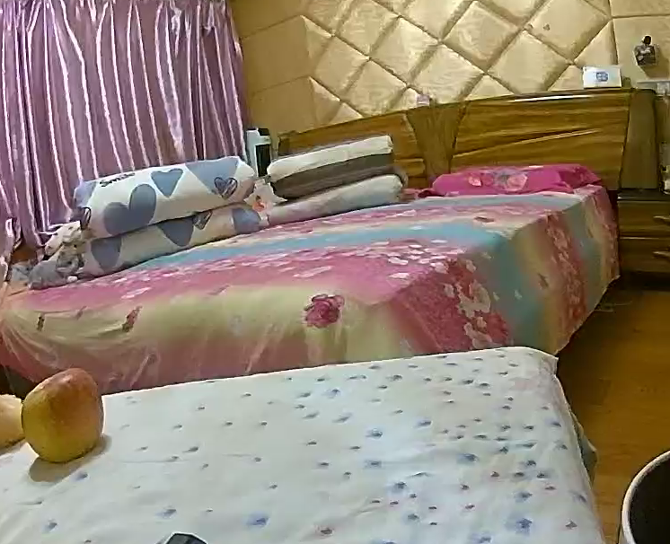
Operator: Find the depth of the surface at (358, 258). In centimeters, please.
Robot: I'd estimate 100.3 cm.
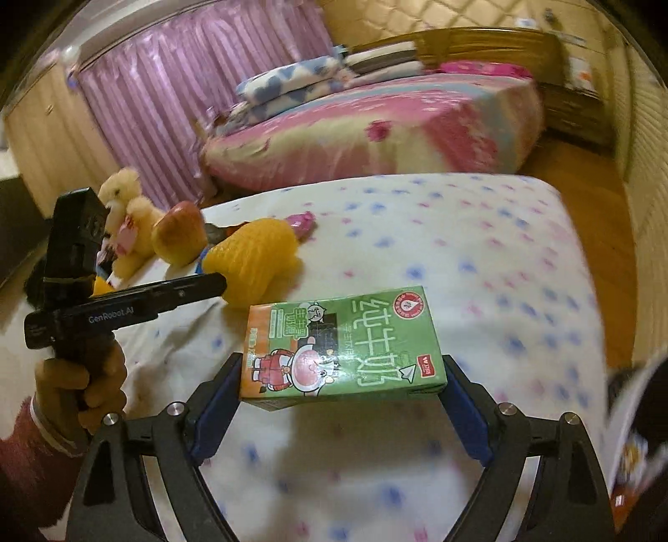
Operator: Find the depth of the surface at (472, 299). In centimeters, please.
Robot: I'd estimate 14.2 cm.
